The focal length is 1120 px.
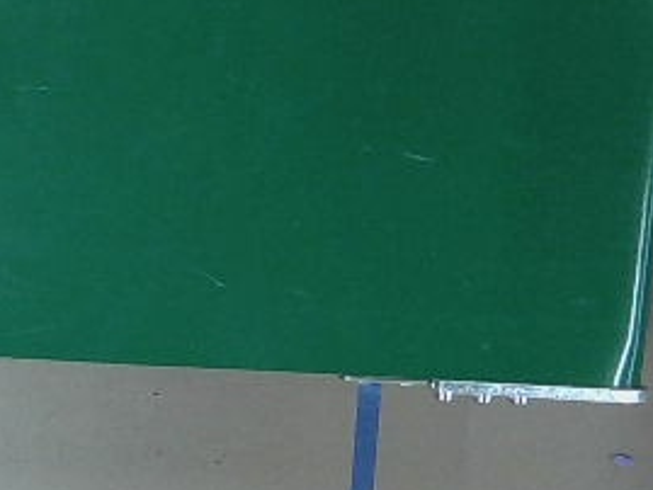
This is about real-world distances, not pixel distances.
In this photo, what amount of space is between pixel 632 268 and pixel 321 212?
0.116 m

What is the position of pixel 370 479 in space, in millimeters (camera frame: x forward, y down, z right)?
(490, 102, 19)

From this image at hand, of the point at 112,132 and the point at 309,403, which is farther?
the point at 309,403

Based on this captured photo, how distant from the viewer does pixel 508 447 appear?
498mm

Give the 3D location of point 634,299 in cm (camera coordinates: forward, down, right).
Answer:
(42.5, 2.0, 11.2)

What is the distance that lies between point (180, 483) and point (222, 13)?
0.204 meters

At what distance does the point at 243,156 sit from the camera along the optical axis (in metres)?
0.399

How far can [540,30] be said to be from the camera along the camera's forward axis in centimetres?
41.1

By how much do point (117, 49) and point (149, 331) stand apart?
0.099m

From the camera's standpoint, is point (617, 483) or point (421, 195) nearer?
point (421, 195)

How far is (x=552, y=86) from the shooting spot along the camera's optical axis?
1.356 feet

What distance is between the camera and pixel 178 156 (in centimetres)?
39.6

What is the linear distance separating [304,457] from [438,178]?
0.479ft

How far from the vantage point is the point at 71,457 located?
47.0 cm

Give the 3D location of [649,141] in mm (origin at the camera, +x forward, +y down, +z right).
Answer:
(421, -36, 114)

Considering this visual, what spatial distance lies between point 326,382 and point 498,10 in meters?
0.170

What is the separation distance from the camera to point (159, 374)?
1.551ft

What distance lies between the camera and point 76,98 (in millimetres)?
389

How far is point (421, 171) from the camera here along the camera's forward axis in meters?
0.409

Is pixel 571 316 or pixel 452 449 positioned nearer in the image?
pixel 571 316

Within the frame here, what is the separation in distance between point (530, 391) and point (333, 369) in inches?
3.02
